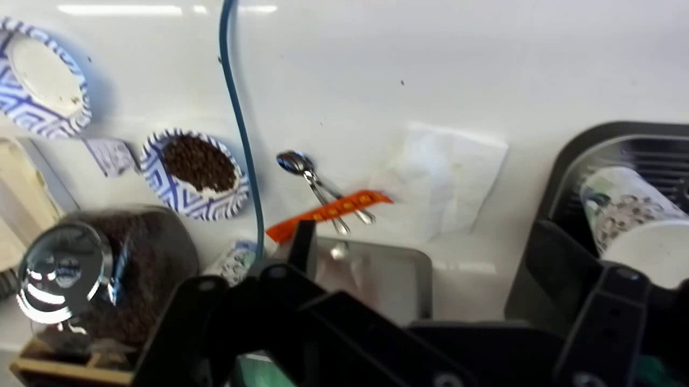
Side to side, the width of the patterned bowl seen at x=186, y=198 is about 15 cm.
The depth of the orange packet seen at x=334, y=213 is 56 cm.
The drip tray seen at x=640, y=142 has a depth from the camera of 42 cm.
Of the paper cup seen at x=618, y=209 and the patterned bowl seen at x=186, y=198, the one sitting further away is the patterned bowl.
